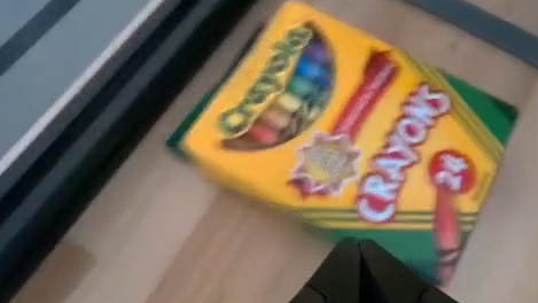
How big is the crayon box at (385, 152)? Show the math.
Actual span ≈ 9.6 cm
Edge pixels: (229, 76), (483, 200)
Span in the image = √((483 - 229)² + (200 - 76)²) = 283 px
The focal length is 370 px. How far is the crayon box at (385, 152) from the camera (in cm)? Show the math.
Distance from the camera = focal length · actual span / span in the image = 370 · 9.6 / 283 = 12.6 cm
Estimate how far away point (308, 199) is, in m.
0.12
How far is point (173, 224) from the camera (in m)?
0.14
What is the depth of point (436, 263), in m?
0.11
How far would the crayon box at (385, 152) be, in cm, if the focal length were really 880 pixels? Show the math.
Distance from the camera = focal length · actual span / span in the image = 880 · 9.6 / 283 = 29.9 cm
